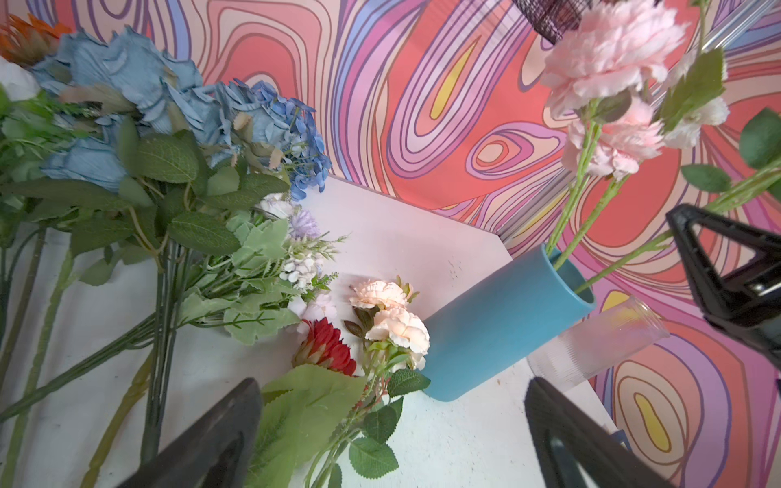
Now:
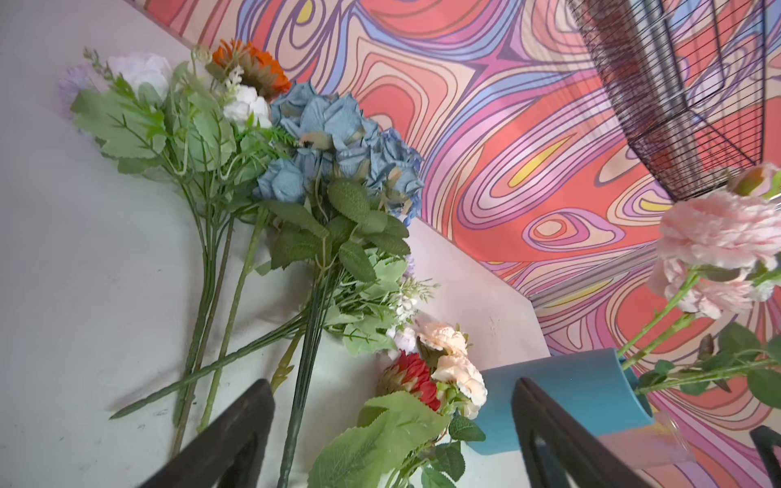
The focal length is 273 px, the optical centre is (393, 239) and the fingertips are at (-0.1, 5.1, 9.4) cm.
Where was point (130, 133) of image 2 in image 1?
out of view
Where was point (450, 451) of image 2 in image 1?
[383, 412]
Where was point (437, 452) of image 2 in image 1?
[367, 417]
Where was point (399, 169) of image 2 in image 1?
[247, 114]
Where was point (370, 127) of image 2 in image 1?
[190, 71]
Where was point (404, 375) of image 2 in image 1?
[311, 347]
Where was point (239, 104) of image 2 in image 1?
out of view
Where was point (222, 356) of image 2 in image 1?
[28, 394]
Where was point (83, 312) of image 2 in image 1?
out of view
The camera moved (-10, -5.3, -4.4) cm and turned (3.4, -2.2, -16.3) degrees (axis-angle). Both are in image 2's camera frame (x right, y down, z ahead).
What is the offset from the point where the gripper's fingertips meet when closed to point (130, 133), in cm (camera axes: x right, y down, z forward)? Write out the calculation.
Match in image 1: out of view, so can't triangulate
Depth by eye ≈ 20.3 cm
Right of the camera ≈ -19.6 cm
Down from the camera ≈ -7.4 cm
Offset = (right, down, depth) − fingertips = (-19.6, -7.4, 20.3) − (-0.1, 5.1, 9.4) = (-19.5, -12.5, 10.9) cm
Between the fingers? no
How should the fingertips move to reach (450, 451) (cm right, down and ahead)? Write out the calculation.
Match in image 1: (383, 412)
Lens distortion: small
Corrected for the turn = (383, 412) rotated by (-3.4, 2.2, 16.3) degrees = (341, 426)
Parallax in x = 341 − 450 = -109 px
Pixels from centre = 341 − 393 = -52 px
Depth = (focal length × move right − pixels from centre × move ahead) / parallax = (273 × (-10) − (-52) × (-4.4)) / (-109) = (-2730 − 228.8) / (-109) = -2958.8 / (-109) = 27.1 cm
Right of the camera ≈ 5.7 cm
Down from the camera ≈ 19.7 cm
Offset = (right, down, depth) − fingertips = (5.7, 19.7, 27.1) − (-0.1, 5.1, 9.4) = (5.8, 14.6, 17.7) cm
Between the fingers? no
